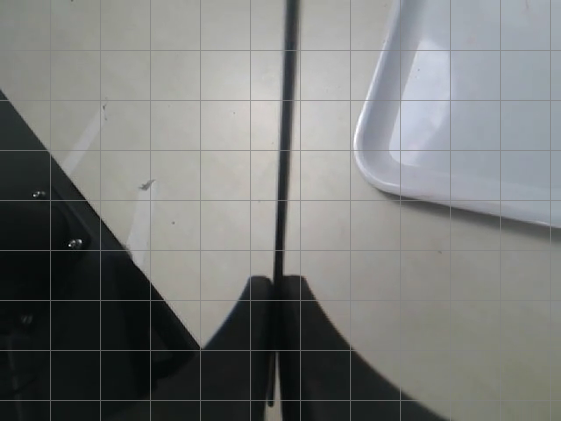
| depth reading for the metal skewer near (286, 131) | 29 centimetres |
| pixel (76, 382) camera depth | 31 centimetres |
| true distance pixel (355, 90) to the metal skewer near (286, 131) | 5 centimetres |
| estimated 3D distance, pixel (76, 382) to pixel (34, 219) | 12 centimetres |
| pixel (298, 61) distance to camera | 30 centimetres |
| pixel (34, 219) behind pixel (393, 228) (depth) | 8 centimetres |
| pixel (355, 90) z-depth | 27 centimetres |
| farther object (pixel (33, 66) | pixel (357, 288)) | pixel (33, 66) |
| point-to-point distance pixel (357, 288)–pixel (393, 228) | 4 centimetres |
